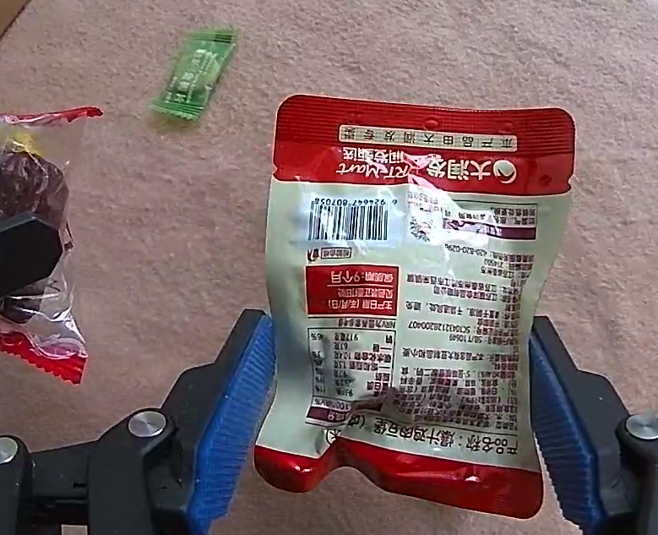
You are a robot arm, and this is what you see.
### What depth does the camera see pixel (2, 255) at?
Approx. 11.1 centimetres

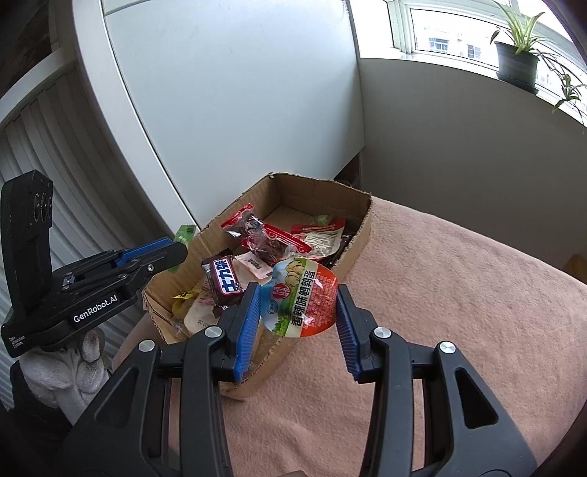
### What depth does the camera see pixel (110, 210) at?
Approx. 30.1 centimetres

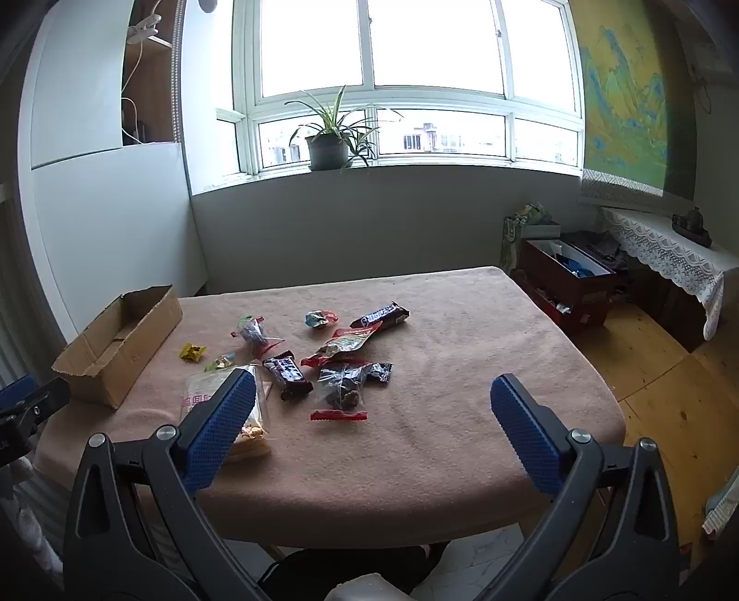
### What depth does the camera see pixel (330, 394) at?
Approx. 26.5 centimetres

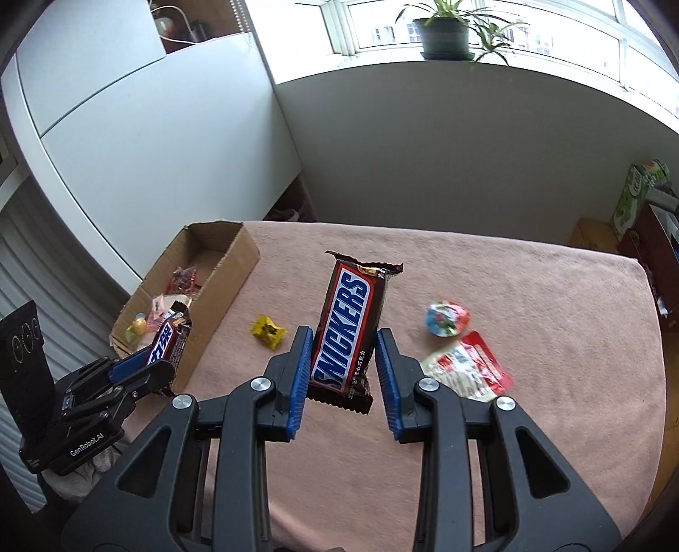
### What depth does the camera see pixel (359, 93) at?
Approx. 58.7 centimetres

